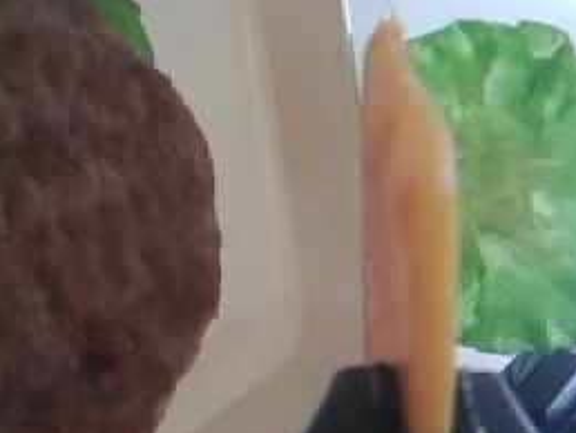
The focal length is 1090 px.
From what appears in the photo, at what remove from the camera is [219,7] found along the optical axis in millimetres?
312

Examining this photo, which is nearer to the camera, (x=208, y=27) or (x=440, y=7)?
(x=208, y=27)

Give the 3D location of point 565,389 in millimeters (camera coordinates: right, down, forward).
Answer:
(142, 88, 551)

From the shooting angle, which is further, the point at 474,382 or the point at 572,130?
the point at 572,130

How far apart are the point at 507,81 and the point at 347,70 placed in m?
0.066

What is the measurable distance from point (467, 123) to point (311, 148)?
0.214 ft

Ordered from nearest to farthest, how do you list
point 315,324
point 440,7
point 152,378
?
point 152,378
point 315,324
point 440,7

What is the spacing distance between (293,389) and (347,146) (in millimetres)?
74

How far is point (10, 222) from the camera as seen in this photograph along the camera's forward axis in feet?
0.641

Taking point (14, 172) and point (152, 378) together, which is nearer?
point (14, 172)

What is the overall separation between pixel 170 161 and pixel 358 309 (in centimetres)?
12.9

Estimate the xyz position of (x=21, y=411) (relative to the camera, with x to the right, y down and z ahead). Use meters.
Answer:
(-0.045, 0.033, 0.196)

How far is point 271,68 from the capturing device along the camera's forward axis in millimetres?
332

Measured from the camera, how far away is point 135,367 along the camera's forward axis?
21.6cm

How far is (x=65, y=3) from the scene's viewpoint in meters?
0.206

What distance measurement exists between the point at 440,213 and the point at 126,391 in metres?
0.126

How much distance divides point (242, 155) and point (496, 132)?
0.095m

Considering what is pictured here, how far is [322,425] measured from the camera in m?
0.103

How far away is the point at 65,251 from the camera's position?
0.205 meters

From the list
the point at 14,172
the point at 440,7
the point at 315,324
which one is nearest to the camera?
the point at 14,172

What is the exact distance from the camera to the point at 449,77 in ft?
1.207

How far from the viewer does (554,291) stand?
1.232 feet

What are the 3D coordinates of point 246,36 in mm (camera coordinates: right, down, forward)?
(-12, -53, 323)
